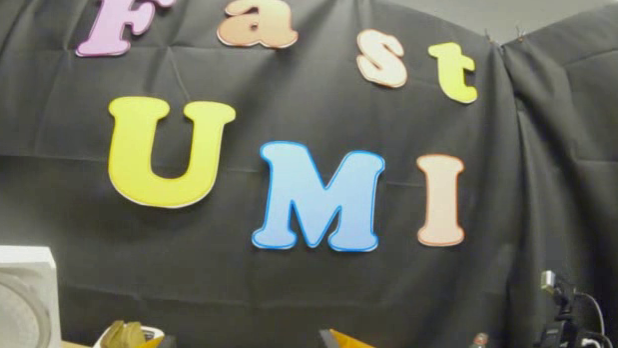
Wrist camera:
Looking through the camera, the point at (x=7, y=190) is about 619 mm away.
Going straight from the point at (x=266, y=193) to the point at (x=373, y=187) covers 327 mm.
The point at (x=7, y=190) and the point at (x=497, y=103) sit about 1749 mm from each other.
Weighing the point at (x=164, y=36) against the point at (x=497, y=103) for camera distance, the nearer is the point at (x=164, y=36).
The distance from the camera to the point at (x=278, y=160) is 893 mm.
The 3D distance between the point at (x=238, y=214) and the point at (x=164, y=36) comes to 685 mm.
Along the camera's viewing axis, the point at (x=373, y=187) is 954 mm out.
